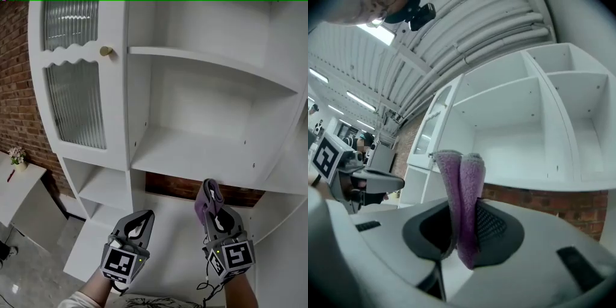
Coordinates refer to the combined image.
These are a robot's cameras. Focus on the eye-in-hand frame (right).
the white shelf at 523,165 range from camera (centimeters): 35.3
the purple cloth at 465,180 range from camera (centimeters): 9.4
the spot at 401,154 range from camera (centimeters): 189.4
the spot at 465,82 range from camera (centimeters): 52.3
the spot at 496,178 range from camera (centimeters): 18.5
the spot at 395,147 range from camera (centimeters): 255.2
